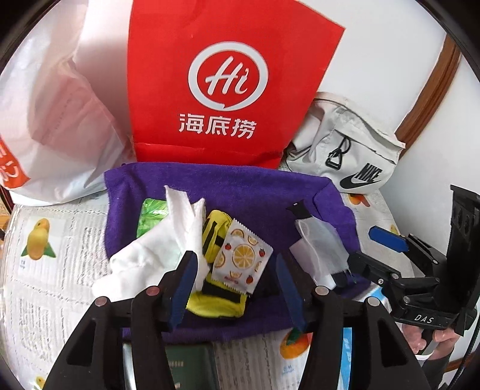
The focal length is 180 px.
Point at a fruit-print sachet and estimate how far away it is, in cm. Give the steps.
Pixel: (239, 265)
Edge pixels: (228, 286), (254, 233)
Apparent span = √((254 − 228)² + (286 − 233)²) = 59 px
True span ≈ 6.2 cm
Distance from the camera = focal length × true span ÷ apparent span = 180 × 6.2 ÷ 59 = 18.9 cm
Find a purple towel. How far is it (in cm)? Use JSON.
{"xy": [254, 195], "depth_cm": 27.9}
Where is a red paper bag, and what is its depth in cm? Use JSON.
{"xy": [224, 79], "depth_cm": 16.0}
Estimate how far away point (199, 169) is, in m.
0.241
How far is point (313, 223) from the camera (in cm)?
23.2
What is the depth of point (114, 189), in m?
0.188
